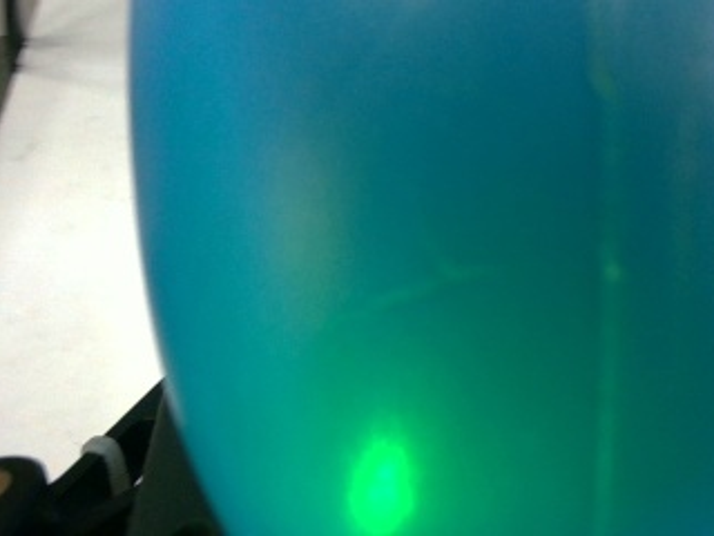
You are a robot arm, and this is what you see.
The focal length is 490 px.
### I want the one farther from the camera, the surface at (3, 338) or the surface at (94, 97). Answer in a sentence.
Looking at the surface at (3, 338) and the surface at (94, 97), the one further back is the surface at (94, 97).

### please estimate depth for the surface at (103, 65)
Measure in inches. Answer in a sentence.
The z-distance from the camera to the surface at (103, 65) is 14.7 inches.

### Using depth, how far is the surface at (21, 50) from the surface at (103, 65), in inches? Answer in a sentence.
A straight line from the surface at (21, 50) to the surface at (103, 65) would be 2.8 inches long.

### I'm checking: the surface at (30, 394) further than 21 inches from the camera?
no

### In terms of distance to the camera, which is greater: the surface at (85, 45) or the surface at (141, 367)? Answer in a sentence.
Between the surface at (85, 45) and the surface at (141, 367), the greater distance from the camera belongs to the surface at (85, 45).

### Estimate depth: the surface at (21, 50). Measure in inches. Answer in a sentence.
In this image, the depth of the surface at (21, 50) is roughly 15.3 inches.

